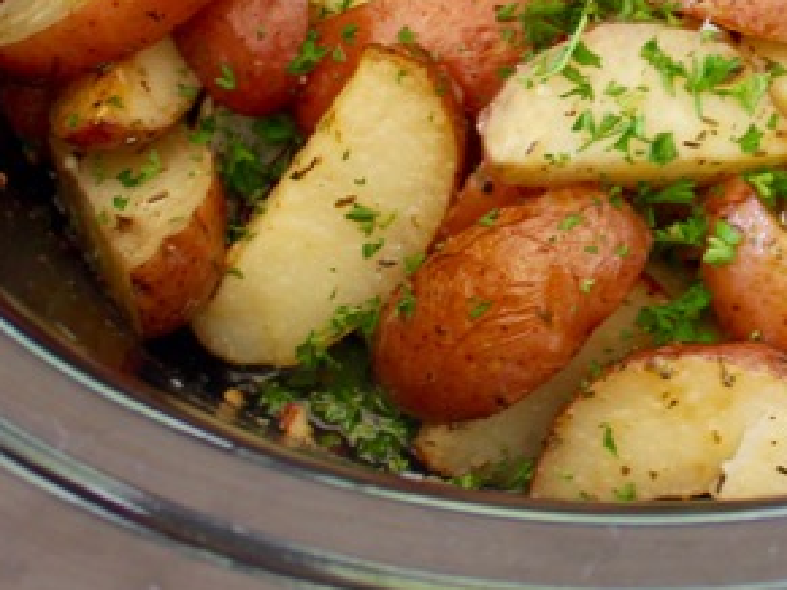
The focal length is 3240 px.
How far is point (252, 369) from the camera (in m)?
0.600
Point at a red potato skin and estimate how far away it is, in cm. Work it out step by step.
Location: (507, 301)
Edge pixels: (388, 391), (634, 209)
Apparent size = √((634 − 388)² + (391 − 209)²) = 306 px
Actual size ≈ 5.3 cm
Distance from the camera = focal length × actual size / apparent size = 3240 × 5.3 / 306 = 56.1 cm
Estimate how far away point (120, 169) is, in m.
0.610
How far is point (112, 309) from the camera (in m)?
0.598
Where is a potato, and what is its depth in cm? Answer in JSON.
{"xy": [699, 431], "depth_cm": 55.6}
